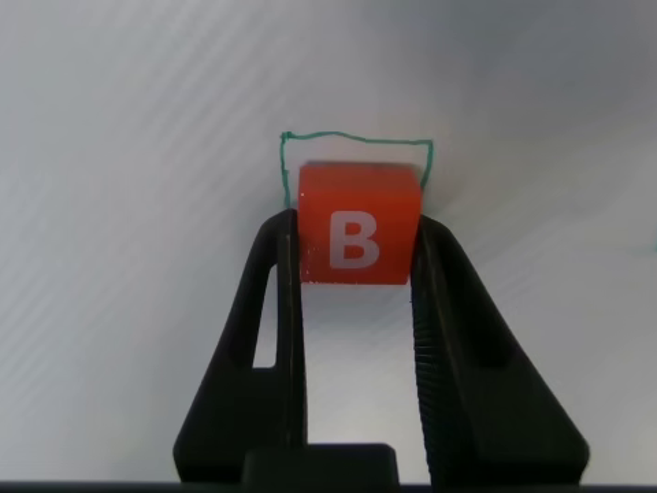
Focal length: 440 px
viewer distance to the point at (322, 47) - 104 millimeters
the point at (121, 303) z-depth - 150 millimeters
camera depth of the point at (286, 115) - 113 millimeters
the point at (286, 115) → the point at (322, 47) length - 19 millimeters
closer to camera (the point at (485, 181) vs the point at (225, 436)) - the point at (225, 436)
straight-line distance the point at (616, 85) to the point at (121, 303) - 159 millimeters
distance camera to the point at (245, 232) - 133 millimeters
